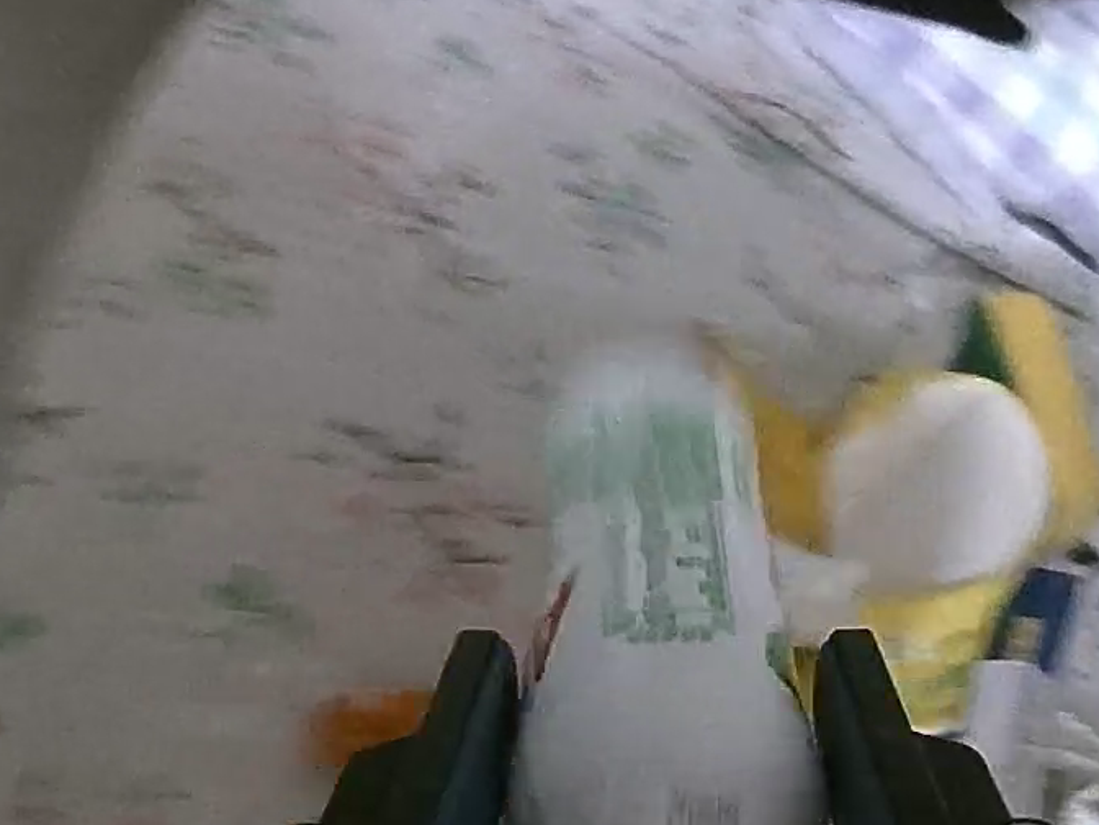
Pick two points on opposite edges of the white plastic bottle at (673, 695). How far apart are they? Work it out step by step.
True size ≈ 2.9 cm
Edge pixels: (520, 727), (785, 673)
Size in pixels = √((785 − 520)² + (727 − 673)²) = 270 px
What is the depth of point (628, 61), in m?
0.375
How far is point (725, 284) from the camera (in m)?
0.355
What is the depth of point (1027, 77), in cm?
41.8
